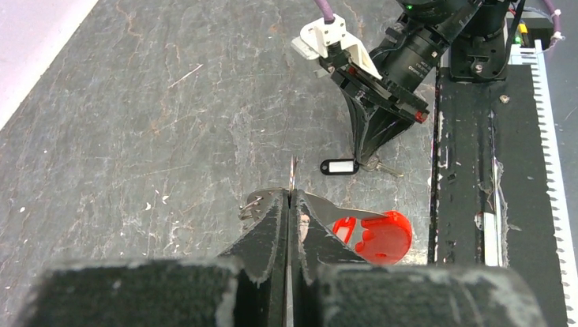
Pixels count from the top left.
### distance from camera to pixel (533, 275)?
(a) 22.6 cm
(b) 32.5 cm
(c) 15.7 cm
(b)

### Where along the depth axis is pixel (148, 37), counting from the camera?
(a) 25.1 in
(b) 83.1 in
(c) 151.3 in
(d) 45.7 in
(a)

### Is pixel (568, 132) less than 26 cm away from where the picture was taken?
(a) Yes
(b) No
(b)

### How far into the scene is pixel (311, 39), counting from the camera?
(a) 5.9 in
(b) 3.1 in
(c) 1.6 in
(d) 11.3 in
(d)

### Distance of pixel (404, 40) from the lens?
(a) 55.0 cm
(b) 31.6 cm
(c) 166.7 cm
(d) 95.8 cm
(b)

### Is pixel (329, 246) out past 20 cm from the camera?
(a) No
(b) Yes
(a)

